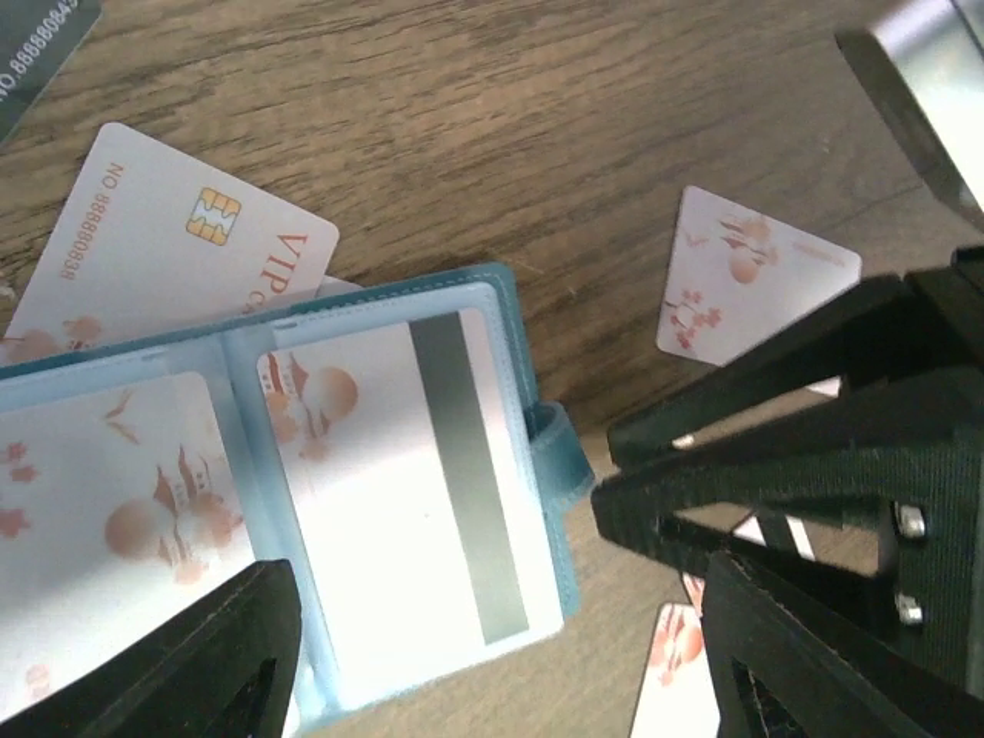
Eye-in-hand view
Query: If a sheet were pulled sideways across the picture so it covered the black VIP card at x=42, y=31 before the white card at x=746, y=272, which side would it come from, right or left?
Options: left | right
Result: left
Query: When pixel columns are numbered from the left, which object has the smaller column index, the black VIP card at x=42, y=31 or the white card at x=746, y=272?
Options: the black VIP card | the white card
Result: the black VIP card
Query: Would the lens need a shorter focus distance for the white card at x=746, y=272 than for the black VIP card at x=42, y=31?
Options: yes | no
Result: no
